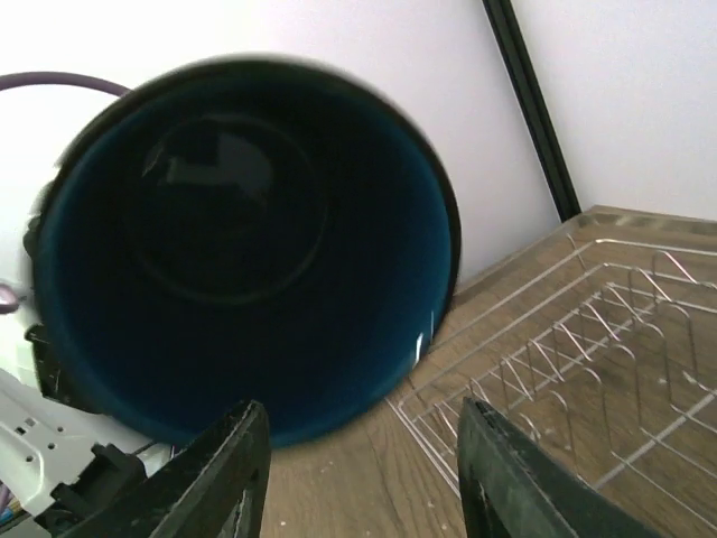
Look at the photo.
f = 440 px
Q1. Which of the spot at x=590, y=420 and the spot at x=706, y=220 is the camera farther from?
A1. The spot at x=706, y=220

Q2. distance from camera to the spot at x=112, y=402, in cm? Roughly is fine.
A2. 9 cm

Q3. What is the depth value of the spot at x=589, y=126, in cm? Roughly is fine.
A3. 67 cm

Q4. I'd like the distance from the camera to the spot at x=57, y=470. Measure in cm. Roughly is fine.
A4. 39 cm

Q5. Any idea how far the spot at x=706, y=220 is from the spot at x=589, y=126, in cm? Roughly is fine.
A5. 21 cm

Q6. The spot at x=708, y=243: less than 90 cm from camera? Write 1 for yes and 0 for no.
A6. 1

